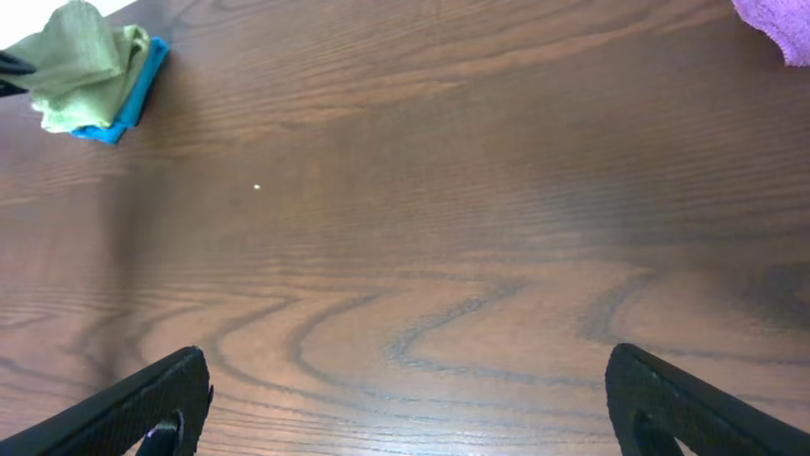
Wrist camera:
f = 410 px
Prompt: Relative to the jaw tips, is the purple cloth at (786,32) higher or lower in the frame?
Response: higher

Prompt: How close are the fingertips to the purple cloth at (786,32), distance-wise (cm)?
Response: 32.8

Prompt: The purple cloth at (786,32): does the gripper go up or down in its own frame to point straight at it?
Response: up

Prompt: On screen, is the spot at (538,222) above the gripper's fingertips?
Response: yes

